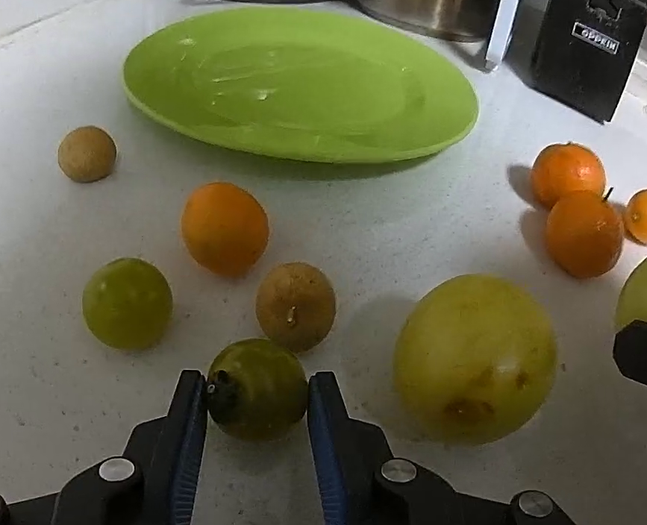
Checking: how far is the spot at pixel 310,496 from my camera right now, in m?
I'd estimate 0.12 metres.
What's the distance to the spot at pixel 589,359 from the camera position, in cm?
The spot at pixel 589,359 sits about 17 centimetres away.
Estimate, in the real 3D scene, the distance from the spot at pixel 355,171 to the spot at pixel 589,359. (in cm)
My estimate is 14 centimetres.
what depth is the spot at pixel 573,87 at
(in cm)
Maybe 34 centimetres.
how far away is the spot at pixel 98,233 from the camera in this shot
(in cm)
I'd say 17 centimetres.
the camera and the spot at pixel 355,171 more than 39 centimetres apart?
No
